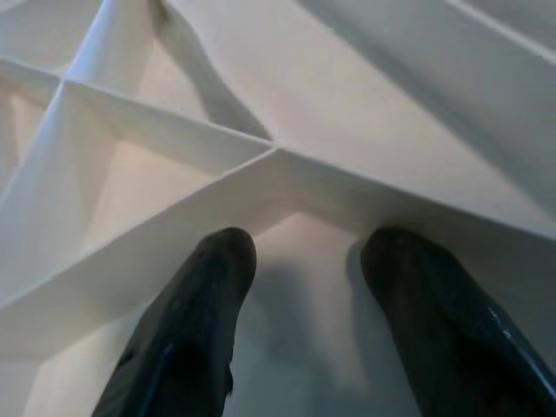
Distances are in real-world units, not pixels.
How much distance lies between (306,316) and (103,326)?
67mm

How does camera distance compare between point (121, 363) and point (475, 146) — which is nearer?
point (121, 363)

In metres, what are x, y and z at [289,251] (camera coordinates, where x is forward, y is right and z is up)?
(0.105, 0.002, -0.013)

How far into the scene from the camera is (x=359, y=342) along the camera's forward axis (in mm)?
94

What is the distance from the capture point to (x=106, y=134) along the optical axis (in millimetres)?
136

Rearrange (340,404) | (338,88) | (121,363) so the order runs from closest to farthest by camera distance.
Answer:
(121,363), (340,404), (338,88)

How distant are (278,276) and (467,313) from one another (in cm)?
5.4

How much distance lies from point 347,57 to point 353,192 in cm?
5.6

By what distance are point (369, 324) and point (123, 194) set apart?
0.098m

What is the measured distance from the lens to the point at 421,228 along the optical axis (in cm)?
8.9

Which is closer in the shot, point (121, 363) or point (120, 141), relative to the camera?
point (121, 363)

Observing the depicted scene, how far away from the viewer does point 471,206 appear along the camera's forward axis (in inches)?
3.31

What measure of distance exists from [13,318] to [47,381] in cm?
2.4

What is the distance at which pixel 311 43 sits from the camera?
127 millimetres

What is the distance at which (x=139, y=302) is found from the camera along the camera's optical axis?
10.9cm

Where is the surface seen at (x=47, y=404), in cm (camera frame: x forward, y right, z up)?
(10.0, -6.8, -5.6)

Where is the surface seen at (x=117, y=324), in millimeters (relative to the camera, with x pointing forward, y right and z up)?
(111, -53, -37)

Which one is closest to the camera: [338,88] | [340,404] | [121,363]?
[121,363]

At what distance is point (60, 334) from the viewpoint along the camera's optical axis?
4.26 inches

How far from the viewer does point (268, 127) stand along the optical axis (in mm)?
97

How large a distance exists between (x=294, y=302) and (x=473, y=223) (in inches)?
2.02

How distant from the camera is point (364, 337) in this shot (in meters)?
0.094

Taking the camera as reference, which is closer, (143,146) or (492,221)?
(492,221)
